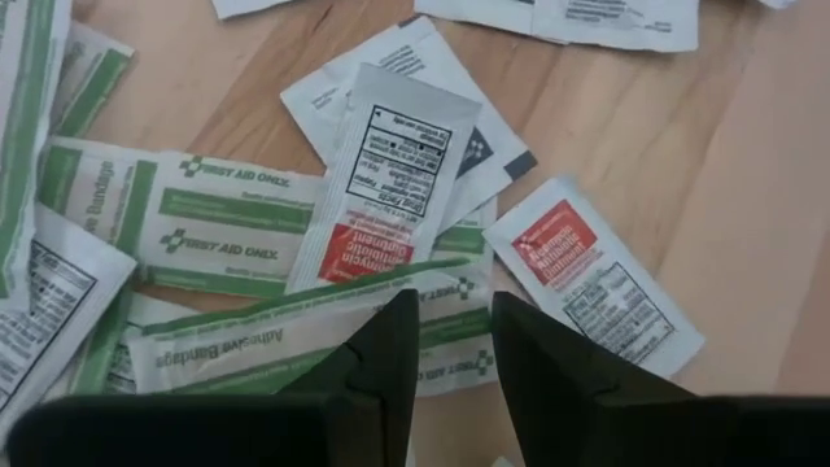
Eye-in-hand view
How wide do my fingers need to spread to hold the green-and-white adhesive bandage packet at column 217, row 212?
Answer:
34 millimeters
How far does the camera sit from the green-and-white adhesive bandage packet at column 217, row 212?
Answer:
110 millimeters
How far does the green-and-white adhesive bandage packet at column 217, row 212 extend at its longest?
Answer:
66 millimeters
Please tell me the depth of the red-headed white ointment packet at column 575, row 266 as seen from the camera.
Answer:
117 millimeters
